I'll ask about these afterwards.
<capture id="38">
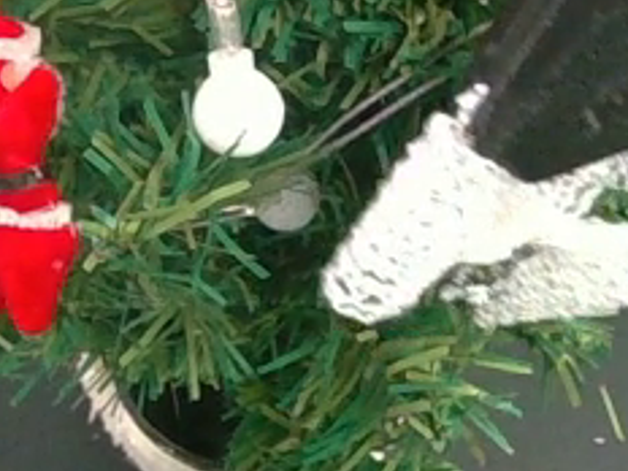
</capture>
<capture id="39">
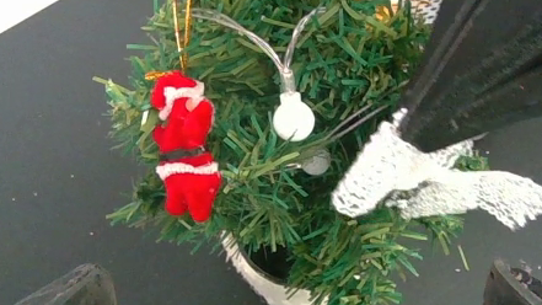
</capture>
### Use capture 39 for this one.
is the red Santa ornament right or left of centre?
left

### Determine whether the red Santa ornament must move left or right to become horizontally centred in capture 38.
right

